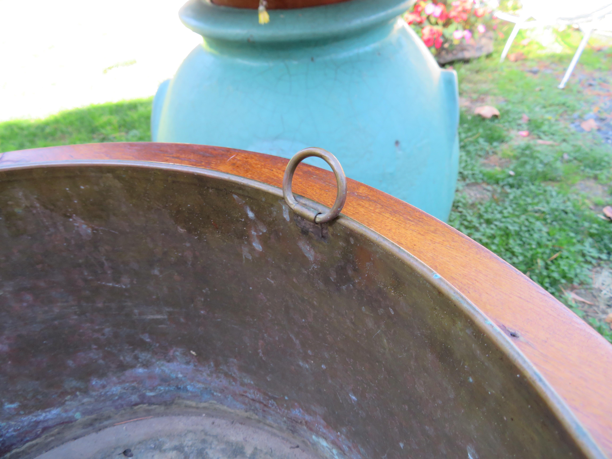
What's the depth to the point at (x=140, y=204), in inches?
About 38.4 inches.
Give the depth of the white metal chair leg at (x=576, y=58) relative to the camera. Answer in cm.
It's 208.2 centimetres away.
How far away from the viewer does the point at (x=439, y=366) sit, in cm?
It's roughly 80.6 centimetres from the lens.
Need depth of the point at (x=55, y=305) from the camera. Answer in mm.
Depth: 1053 millimetres.
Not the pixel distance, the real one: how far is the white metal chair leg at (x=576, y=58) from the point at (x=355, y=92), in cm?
My estimate is 139.3 centimetres.
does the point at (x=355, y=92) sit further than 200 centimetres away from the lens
No
